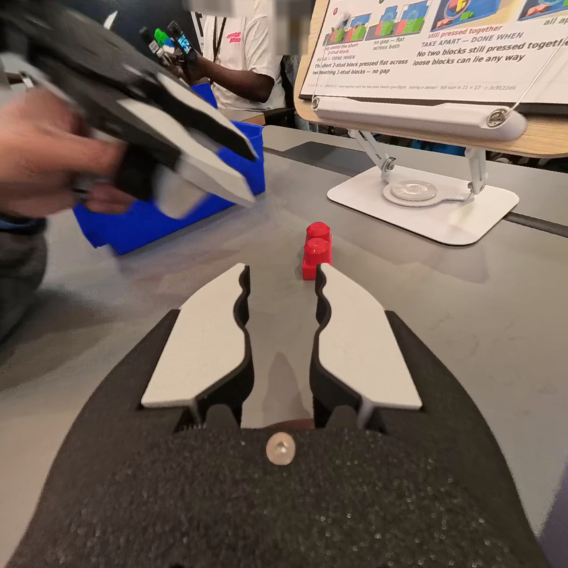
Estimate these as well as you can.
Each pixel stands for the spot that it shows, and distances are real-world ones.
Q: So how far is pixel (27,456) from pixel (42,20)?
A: 0.277 metres
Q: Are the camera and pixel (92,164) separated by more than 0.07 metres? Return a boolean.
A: true
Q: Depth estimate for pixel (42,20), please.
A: 0.125 metres
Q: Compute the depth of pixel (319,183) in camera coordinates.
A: 0.442 metres
